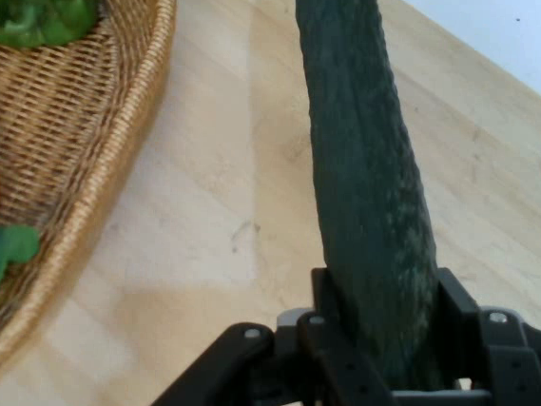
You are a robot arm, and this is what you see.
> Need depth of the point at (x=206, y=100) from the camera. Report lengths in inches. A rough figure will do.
~15 in
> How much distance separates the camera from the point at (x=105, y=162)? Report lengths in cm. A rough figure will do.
~27 cm
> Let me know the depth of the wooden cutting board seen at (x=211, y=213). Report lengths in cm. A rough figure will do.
~35 cm
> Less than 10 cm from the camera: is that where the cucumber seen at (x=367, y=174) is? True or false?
false
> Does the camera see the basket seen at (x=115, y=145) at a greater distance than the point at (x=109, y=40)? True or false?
false
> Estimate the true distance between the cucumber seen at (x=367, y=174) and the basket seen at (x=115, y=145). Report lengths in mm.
~155 mm
